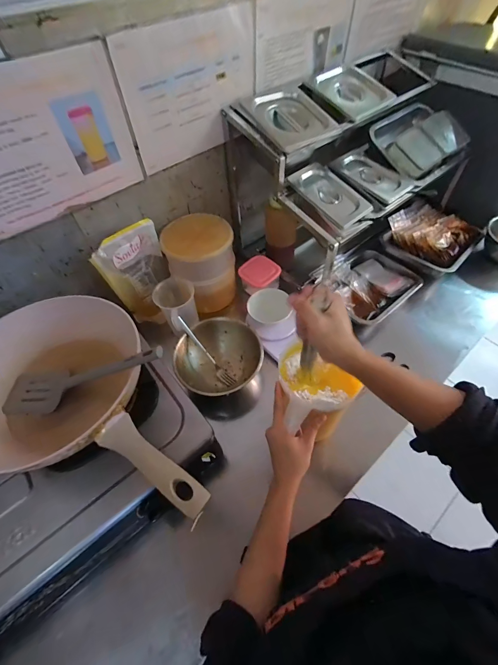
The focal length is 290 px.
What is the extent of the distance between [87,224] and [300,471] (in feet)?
1.98

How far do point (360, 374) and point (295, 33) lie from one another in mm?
770

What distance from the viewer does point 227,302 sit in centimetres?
81.4

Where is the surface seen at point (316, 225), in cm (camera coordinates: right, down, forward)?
(14.4, -22.7, 62.4)

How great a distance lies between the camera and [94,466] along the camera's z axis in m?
0.53

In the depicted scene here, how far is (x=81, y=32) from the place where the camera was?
421mm

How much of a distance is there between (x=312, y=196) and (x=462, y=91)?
0.59m

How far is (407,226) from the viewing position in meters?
0.89

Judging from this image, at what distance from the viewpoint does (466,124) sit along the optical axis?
84.9 centimetres

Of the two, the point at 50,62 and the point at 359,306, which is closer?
the point at 50,62

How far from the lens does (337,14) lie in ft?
2.23

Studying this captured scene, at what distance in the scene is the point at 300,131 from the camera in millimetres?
630

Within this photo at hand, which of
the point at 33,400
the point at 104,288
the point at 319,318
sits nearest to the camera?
the point at 319,318

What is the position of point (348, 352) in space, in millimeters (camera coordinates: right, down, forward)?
(115, 23, 340)

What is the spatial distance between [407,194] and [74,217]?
0.72 m

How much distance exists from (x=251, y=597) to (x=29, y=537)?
344 millimetres

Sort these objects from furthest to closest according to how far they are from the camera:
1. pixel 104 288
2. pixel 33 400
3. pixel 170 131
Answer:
1. pixel 104 288
2. pixel 170 131
3. pixel 33 400

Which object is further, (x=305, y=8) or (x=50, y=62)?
(x=305, y=8)

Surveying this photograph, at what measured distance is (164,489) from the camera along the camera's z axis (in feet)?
1.09

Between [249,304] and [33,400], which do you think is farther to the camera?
[249,304]

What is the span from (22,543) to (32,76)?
2.200ft

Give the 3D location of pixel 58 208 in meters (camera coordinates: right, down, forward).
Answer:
(-0.349, -0.226, 0.537)

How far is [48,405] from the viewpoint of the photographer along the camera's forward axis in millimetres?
522
